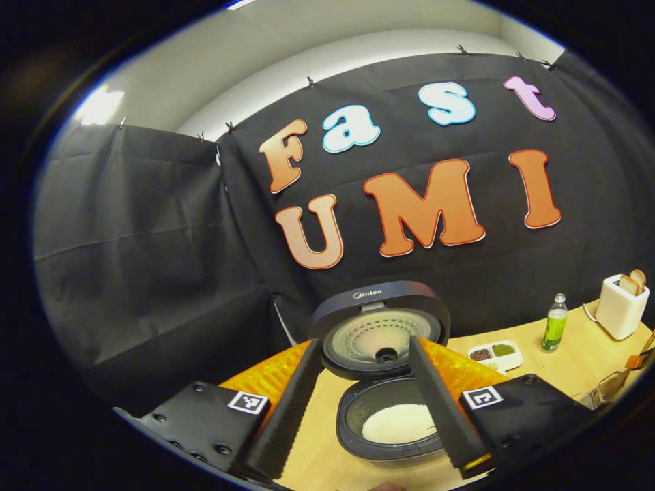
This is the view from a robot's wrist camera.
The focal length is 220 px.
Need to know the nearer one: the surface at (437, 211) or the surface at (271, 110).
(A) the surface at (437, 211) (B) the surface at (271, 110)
A
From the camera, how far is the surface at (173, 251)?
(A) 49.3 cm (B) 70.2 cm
B
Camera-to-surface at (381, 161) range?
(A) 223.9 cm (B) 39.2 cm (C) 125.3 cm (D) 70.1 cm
D
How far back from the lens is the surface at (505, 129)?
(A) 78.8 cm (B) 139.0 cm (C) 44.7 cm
C
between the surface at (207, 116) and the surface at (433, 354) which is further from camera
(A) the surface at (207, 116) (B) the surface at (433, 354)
A
